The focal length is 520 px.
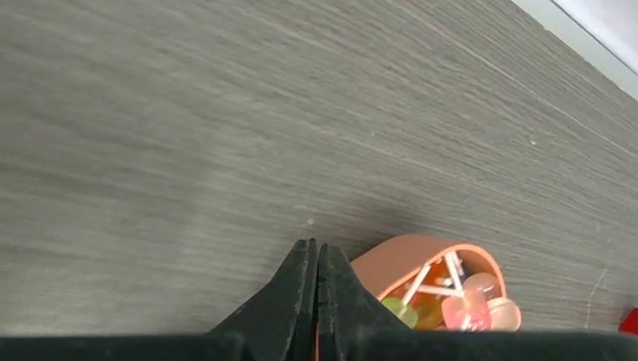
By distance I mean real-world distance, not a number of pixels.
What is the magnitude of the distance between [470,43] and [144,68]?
181 mm

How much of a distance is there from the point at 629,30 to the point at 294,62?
0.274 meters

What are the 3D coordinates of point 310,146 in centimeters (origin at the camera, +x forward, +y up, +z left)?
(23.3, 1.5, 0.4)

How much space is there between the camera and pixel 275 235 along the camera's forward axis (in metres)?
0.227

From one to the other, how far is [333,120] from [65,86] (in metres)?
0.113

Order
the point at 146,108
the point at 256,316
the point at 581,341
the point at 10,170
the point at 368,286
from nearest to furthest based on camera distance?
the point at 581,341 → the point at 256,316 → the point at 10,170 → the point at 146,108 → the point at 368,286

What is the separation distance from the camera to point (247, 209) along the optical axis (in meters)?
0.218

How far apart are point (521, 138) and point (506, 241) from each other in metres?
0.065

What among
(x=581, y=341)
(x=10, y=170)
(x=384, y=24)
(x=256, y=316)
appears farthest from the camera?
(x=384, y=24)

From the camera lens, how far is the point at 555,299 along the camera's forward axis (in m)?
0.360

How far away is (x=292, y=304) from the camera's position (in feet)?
0.308

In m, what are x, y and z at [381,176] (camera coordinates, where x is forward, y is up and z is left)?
(0.259, 0.002, -0.031)

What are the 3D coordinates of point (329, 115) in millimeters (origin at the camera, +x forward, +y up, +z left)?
(238, 30, -5)

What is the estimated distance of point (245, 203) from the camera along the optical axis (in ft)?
0.714

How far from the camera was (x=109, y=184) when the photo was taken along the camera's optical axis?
7.34 inches

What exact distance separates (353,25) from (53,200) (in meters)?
0.148

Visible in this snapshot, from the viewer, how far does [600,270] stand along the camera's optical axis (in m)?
0.392

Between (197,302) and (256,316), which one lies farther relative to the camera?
(197,302)

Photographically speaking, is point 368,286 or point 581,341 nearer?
point 581,341

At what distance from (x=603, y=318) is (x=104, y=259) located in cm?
37.9

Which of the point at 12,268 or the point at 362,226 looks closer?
the point at 12,268

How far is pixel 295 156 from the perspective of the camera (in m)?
0.229

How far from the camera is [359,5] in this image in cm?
24.2
